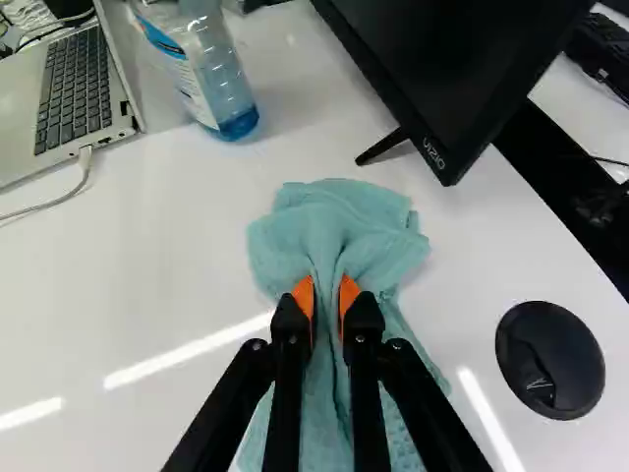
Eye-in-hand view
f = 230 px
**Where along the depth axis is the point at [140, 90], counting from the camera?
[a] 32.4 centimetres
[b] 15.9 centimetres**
a

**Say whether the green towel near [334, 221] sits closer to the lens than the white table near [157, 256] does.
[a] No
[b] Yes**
b

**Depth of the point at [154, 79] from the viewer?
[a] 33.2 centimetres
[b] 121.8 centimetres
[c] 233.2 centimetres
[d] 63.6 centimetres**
a

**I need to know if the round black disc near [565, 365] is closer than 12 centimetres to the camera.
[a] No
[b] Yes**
a

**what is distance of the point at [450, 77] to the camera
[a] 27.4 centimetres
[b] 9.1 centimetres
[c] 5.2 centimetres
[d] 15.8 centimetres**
d

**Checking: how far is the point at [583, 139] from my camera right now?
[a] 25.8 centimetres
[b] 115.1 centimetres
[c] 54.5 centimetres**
a

